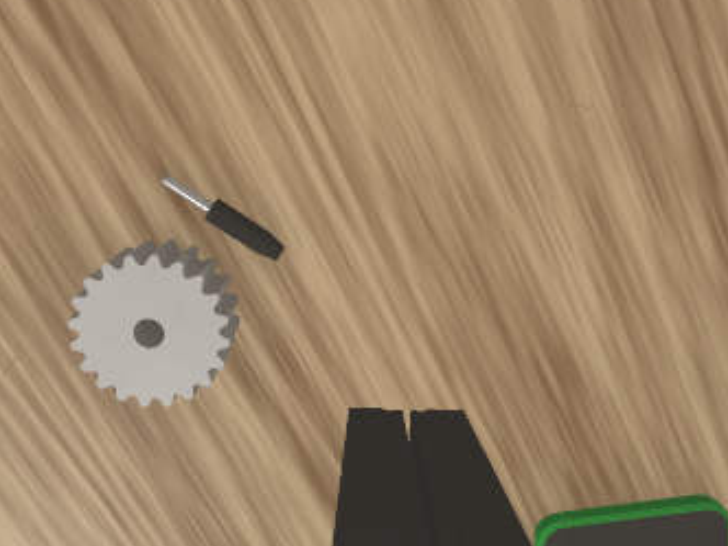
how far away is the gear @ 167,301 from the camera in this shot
201 millimetres
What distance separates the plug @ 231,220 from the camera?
211 millimetres
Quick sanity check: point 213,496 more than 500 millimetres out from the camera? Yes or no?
No
